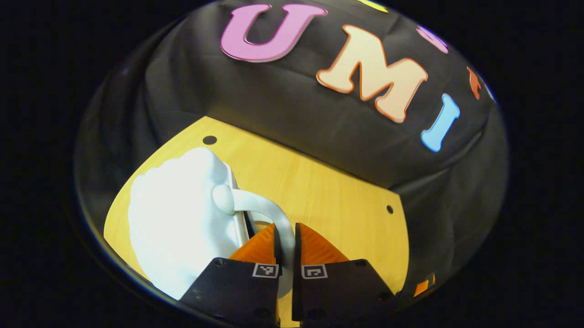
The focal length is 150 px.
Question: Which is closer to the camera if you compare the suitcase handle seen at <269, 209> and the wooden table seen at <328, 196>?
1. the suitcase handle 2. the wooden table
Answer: 1

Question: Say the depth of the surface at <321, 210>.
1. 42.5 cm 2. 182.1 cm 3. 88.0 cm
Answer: 1

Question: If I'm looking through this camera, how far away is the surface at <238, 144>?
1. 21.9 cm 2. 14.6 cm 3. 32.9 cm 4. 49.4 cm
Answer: 4

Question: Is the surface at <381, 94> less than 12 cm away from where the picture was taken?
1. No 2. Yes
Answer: 1

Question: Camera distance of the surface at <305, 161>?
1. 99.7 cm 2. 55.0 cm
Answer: 2

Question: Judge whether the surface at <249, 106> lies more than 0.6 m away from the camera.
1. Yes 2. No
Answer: 2

